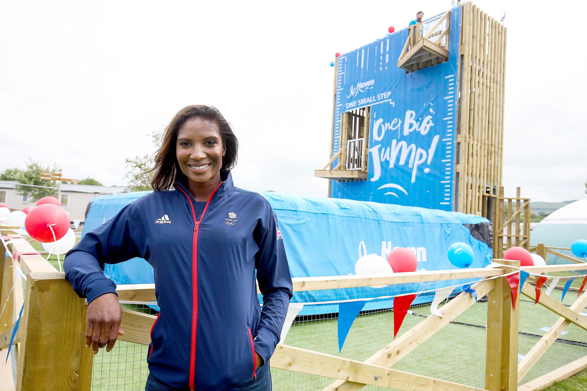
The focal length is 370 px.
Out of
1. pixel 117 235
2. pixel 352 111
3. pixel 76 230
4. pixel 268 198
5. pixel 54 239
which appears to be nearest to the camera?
pixel 117 235

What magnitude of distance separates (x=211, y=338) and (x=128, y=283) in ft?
17.3

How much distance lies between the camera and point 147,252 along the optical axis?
1.32 metres

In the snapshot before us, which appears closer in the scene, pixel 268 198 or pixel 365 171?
pixel 268 198

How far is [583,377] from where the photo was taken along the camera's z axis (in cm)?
416

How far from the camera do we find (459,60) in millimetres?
10438

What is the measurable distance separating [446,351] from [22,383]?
182 inches

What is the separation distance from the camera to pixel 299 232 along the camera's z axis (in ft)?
18.8

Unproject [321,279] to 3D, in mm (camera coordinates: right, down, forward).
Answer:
(158, 467, 2053)

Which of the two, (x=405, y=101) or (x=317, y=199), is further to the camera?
(x=405, y=101)

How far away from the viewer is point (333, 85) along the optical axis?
559 inches

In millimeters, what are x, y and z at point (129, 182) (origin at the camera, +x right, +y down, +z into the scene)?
(-8994, -690, 20328)

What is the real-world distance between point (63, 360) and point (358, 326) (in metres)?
4.78

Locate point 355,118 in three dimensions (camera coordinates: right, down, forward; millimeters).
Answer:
(2291, -2872, 13773)

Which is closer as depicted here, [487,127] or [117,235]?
[117,235]

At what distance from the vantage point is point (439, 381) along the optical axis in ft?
8.70

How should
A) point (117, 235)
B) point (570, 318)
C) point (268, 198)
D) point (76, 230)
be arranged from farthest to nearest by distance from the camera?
point (76, 230) → point (268, 198) → point (570, 318) → point (117, 235)

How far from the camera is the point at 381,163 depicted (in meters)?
12.2

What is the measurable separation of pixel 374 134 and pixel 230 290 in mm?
11916

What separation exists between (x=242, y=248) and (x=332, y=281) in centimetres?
93

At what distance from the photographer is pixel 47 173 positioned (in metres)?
35.1

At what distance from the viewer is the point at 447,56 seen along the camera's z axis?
1063 centimetres

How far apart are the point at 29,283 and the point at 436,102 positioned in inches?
446
